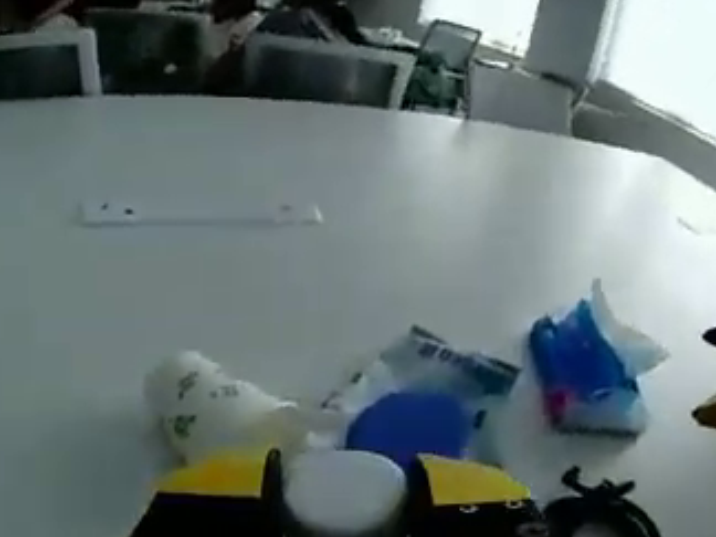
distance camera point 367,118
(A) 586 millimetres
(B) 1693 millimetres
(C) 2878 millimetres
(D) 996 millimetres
(D)
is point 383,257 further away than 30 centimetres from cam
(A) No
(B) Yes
(B)
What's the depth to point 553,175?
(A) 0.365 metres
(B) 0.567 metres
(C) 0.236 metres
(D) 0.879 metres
(D)
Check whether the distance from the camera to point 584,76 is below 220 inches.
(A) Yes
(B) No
(A)
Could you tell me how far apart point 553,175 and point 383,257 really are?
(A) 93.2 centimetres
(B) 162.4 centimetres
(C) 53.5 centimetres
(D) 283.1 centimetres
(C)
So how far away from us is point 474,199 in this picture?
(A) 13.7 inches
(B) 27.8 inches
(B)
